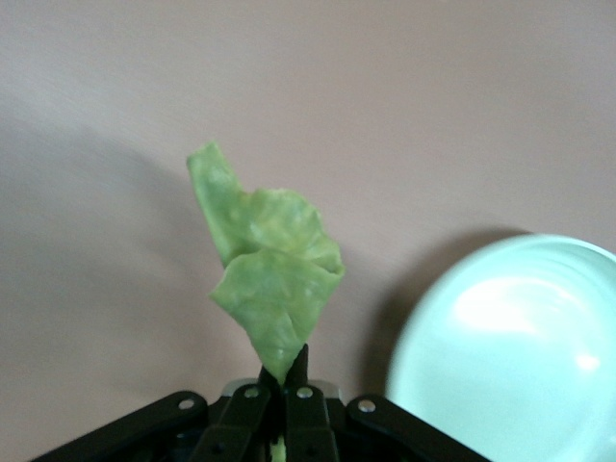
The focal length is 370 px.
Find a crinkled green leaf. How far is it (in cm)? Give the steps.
Position in the image: (281, 260)
Opposite edges: (191, 157), (316, 321)
Size in pixels = √((316 - 191)² + (321 - 157)²) = 206 px
True size ≈ 8.1 cm
Depth = focal length × true size / size in pixels = 370 × 8.1 / 206 = 14.5 cm
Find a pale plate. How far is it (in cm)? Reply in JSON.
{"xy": [503, 361], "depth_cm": 24.9}
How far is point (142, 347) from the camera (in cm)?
21.6
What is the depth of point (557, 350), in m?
0.26
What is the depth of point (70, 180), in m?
0.21
